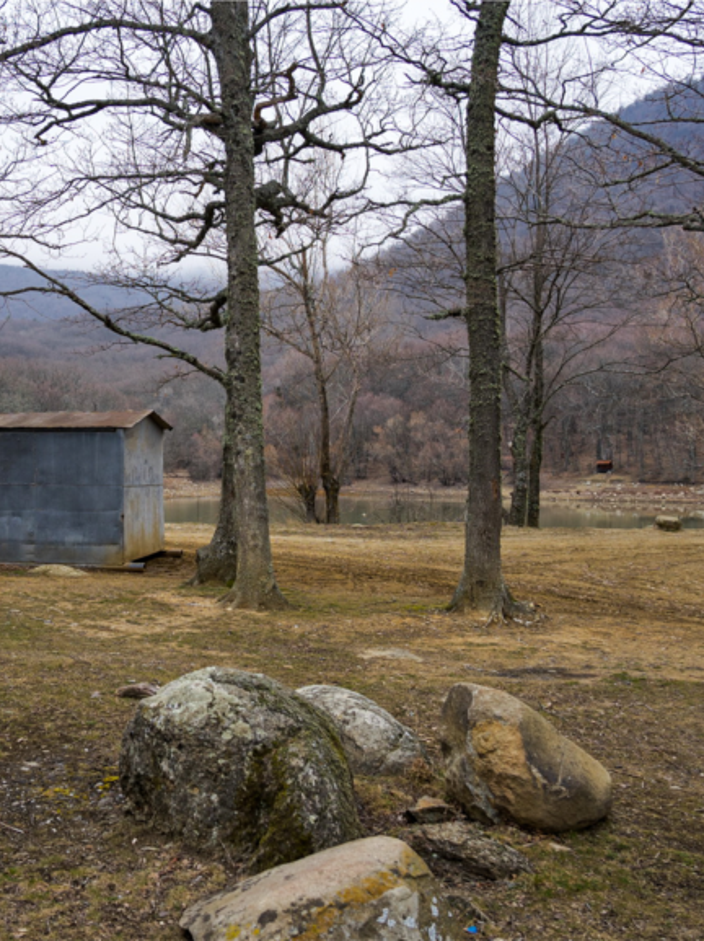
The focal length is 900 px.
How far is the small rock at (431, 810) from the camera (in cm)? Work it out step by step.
Endpoints: (404, 814), (457, 811)
Physical size ≈ 24.6 cm
Apparent size = √((457 − 404)² + (814 − 811)²) = 53 px
Depth = focal length × physical size / apparent size = 900 × 24.6 / 53 = 417.7 cm
